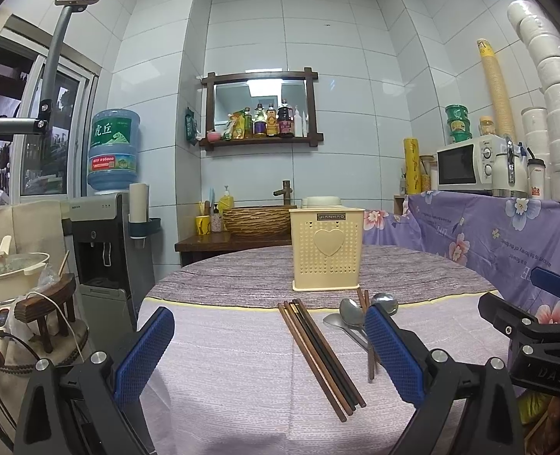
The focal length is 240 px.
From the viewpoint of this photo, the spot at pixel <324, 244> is 17 inches away.
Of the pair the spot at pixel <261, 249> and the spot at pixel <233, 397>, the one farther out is the spot at pixel <261, 249>.
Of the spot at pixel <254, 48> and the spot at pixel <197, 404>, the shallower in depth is the spot at pixel <197, 404>.
